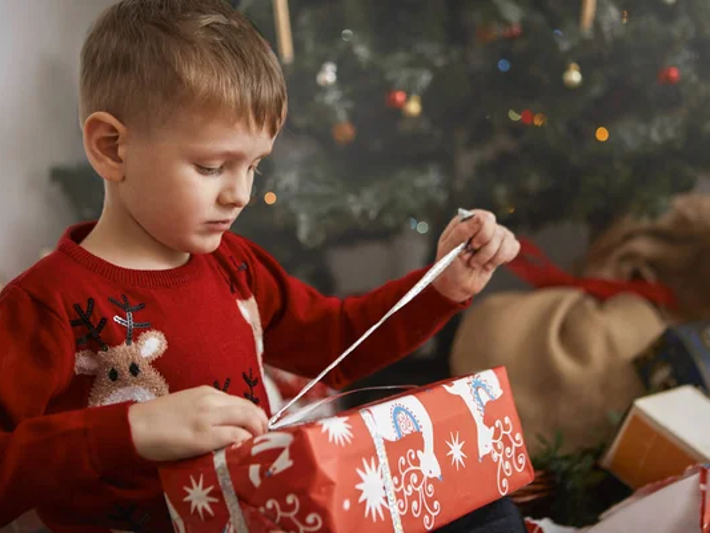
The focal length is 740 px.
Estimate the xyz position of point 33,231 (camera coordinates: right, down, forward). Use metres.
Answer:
(-0.67, -0.07, 1.54)

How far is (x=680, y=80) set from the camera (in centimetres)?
158

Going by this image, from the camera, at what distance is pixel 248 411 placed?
557 millimetres

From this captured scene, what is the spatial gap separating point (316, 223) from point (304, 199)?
0.05 metres

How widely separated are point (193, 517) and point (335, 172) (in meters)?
1.12

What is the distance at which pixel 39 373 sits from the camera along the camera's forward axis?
1.98 feet

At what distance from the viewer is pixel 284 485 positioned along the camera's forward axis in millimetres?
510

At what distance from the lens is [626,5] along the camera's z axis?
5.14ft

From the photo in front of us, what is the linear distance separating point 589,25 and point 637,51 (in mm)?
128

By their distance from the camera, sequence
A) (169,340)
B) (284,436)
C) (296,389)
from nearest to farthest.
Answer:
1. (284,436)
2. (169,340)
3. (296,389)

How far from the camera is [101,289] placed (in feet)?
2.16

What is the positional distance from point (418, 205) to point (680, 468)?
799 mm

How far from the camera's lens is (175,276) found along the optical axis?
2.32 ft

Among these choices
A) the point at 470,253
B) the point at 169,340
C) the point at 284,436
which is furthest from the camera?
the point at 470,253

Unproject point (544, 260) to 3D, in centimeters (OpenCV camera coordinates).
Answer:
(39, -1, 154)

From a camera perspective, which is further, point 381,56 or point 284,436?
point 381,56

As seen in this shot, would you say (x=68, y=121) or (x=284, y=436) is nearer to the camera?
(x=284, y=436)

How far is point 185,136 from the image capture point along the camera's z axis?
2.06 ft

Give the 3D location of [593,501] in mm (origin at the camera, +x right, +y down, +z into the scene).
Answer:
(324, 320, 1014)

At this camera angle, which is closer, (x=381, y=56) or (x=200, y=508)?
(x=200, y=508)

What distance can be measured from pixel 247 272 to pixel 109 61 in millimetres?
278

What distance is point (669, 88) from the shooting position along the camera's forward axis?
159 cm

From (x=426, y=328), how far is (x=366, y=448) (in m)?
0.32
